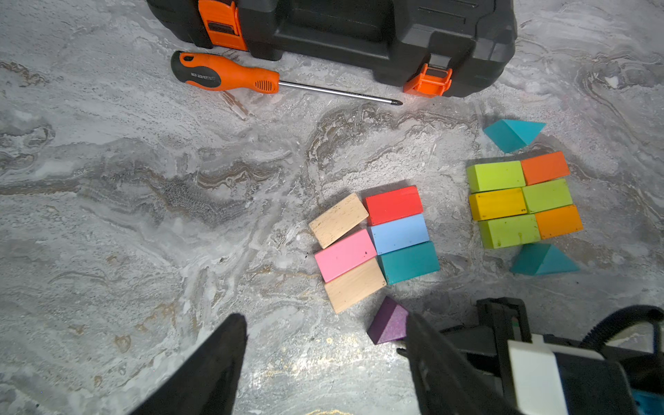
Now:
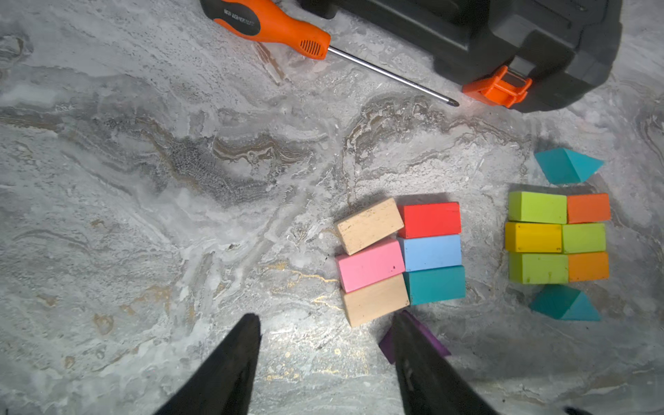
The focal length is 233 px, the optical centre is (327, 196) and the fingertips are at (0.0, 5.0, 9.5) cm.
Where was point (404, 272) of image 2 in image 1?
[376, 256]
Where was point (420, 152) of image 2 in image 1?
[375, 149]
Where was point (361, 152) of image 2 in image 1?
[323, 160]
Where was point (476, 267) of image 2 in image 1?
[449, 241]
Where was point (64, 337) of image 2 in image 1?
[92, 360]
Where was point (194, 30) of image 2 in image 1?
[172, 93]
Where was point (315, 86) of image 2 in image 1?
[275, 115]
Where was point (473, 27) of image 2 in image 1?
[387, 41]
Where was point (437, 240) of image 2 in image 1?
[402, 222]
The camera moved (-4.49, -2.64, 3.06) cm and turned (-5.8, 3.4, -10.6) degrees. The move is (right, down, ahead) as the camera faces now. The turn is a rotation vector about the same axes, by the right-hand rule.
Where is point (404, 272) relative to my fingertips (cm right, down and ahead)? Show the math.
In image 1: (376, 256)
Lens distortion: small
Corrected for the turn = (376, 256) rotated by (5.8, -3.4, 10.6) degrees = (352, 238)
Disparity in x = 352 - 404 = -52 px
Pixels from centre = 352 - 327 = 25 px
Depth = (focal length * move right - pixels from centre * move ahead) / disparity = (233 * (-4.49) - 25 * 3.06) / (-52) = (-1046.17 - 76.5) / (-52) = -1122.67 / (-52) = 21.6 cm
Right of the camera ≈ 7.2 cm
Down from the camera ≈ 6.7 cm
From the fingertips = (right, down, depth) - fingertips = (7.2, 6.7, 21.6) - (0.0, 5.0, 9.5) = (7.2, 1.7, 12.1) cm
Between the fingers? no
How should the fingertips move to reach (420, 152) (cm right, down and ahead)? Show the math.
In image 1: (375, 149)
Lens distortion: small
Corrected for the turn = (375, 149) rotated by (5.8, -3.4, 10.6) degrees = (372, 133)
Disparity in x = 372 - 420 = -48 px
Pixels from centre = 372 - 327 = 45 px
Depth = (focal length * move right - pixels from centre * move ahead) / disparity = (233 * (-4.49) - 45 * 3.06) / (-48) = (-1046.17 - 137.7) / (-48) = -1183.87 / (-48) = 24.7 cm
Right of the camera ≈ 10.0 cm
Down from the camera ≈ -4.4 cm
From the fingertips = (right, down, depth) - fingertips = (10.0, -4.4, 24.7) - (0.0, 5.0, 9.5) = (10.0, -9.4, 15.2) cm
Between the fingers? no
